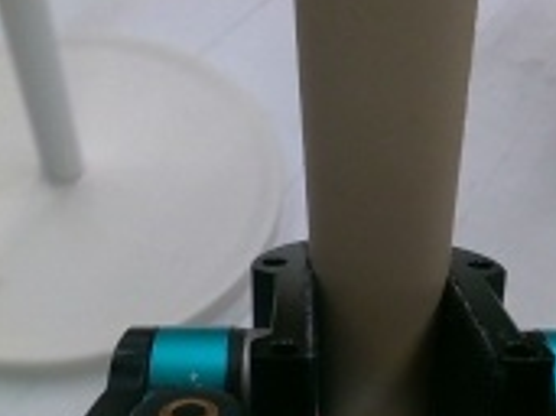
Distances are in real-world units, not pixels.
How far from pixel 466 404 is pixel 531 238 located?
290 millimetres

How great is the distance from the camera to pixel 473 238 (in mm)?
349

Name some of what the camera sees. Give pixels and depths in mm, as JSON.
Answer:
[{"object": "beige handle", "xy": [378, 206], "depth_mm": 81}]

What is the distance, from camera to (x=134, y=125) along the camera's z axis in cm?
36.8

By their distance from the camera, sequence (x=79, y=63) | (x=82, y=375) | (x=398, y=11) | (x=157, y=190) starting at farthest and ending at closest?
1. (x=79, y=63)
2. (x=157, y=190)
3. (x=82, y=375)
4. (x=398, y=11)

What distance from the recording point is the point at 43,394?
0.282 m

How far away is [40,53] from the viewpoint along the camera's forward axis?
0.950 feet

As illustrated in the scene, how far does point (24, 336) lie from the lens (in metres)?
0.287

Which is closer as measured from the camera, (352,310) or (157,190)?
(352,310)

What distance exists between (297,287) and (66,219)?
0.837 ft

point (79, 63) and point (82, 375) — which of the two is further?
point (79, 63)

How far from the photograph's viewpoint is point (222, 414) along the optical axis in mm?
69

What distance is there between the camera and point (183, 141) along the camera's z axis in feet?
1.194

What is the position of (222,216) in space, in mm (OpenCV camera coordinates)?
(-26, 4, 334)

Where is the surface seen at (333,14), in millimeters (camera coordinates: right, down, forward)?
(6, -19, 73)

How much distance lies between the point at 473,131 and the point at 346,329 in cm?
33.1

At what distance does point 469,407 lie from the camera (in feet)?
0.267
